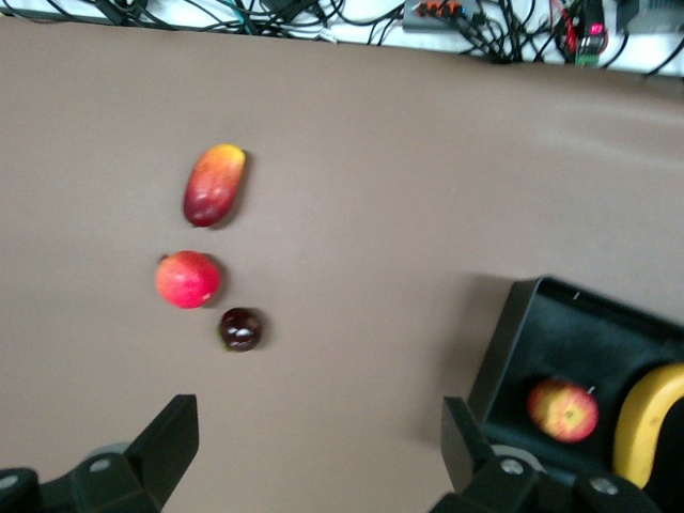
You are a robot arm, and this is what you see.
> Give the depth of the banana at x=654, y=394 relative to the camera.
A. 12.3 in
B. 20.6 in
B. 20.6 in
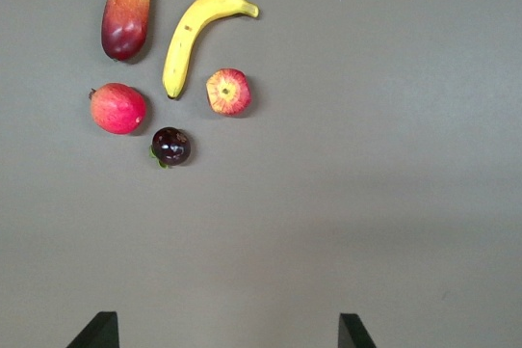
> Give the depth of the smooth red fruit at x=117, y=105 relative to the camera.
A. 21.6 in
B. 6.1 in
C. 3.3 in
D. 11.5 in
A. 21.6 in
